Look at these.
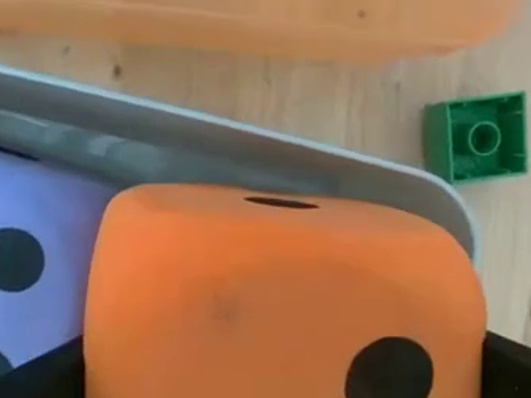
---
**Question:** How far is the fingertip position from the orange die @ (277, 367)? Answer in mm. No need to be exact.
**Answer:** 21 millimetres.

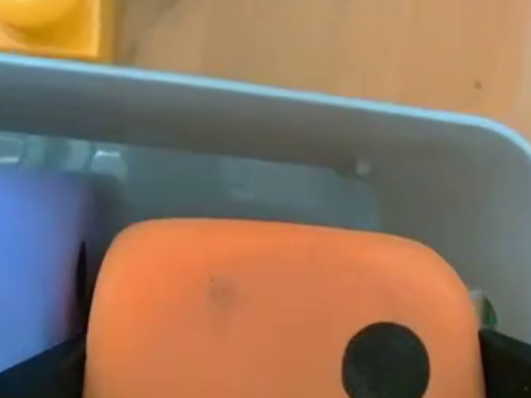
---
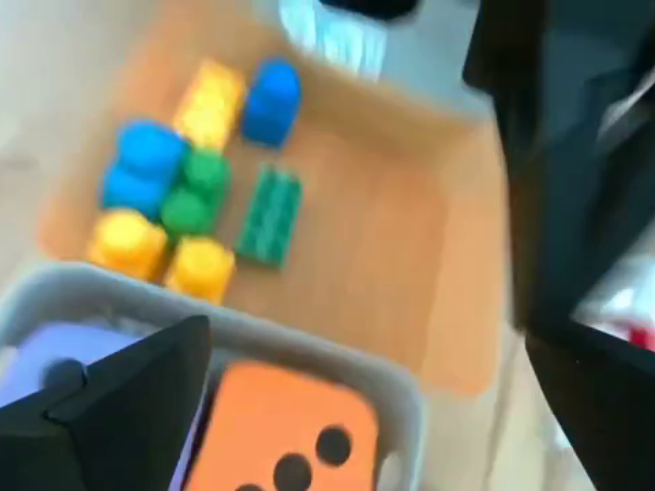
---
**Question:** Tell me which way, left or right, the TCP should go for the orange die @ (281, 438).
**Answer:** Left.

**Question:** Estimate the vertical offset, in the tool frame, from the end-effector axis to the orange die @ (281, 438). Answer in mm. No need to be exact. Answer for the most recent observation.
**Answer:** 78 millimetres down.

